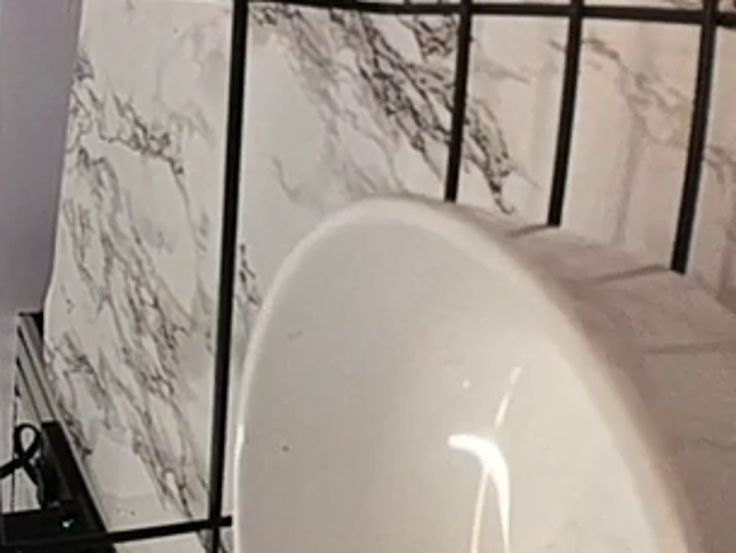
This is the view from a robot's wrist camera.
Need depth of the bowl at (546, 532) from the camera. Estimated at 16.2 cm.
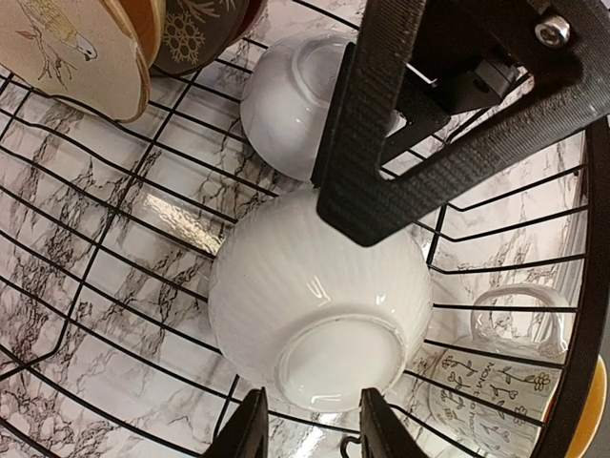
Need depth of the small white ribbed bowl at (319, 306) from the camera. Estimated at 11.0 cm.
